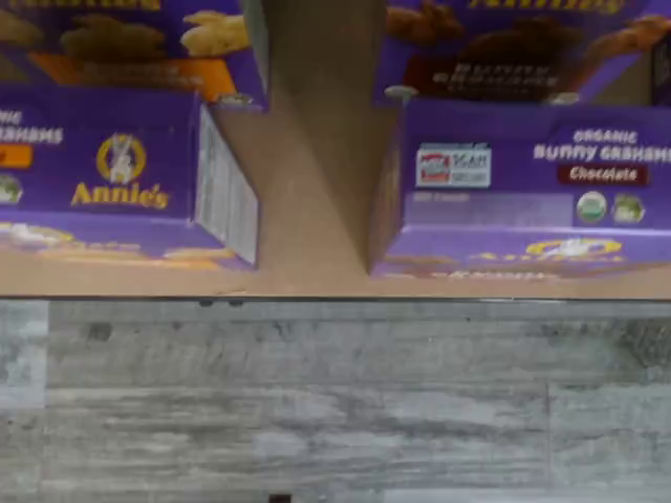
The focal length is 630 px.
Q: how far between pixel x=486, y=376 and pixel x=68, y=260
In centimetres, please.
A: 30.0 centimetres
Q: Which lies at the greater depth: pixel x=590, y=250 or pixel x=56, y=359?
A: Pixel x=56, y=359
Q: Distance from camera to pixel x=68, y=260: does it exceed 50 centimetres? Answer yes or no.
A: No
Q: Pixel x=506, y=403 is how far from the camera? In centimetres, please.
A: 47.4 centimetres
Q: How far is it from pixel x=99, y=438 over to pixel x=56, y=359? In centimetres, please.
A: 6.6 centimetres
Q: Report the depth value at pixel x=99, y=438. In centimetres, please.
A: 46.5 centimetres
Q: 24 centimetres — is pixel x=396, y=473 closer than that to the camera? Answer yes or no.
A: No
